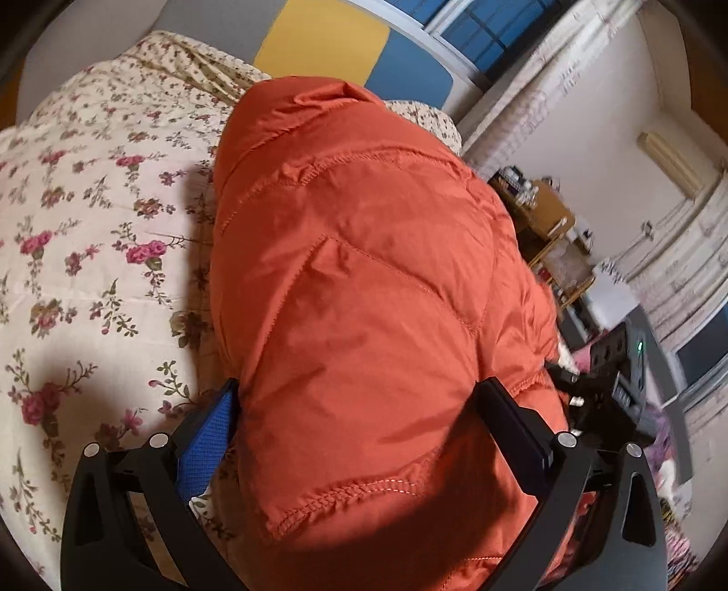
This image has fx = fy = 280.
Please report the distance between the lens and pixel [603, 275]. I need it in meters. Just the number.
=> 2.01
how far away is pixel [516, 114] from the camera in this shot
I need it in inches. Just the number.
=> 41
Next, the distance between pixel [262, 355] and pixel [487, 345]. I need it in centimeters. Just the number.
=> 8
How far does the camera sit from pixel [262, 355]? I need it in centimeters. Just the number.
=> 9
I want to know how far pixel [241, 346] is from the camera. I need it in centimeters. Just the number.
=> 10
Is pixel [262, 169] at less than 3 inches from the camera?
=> nope
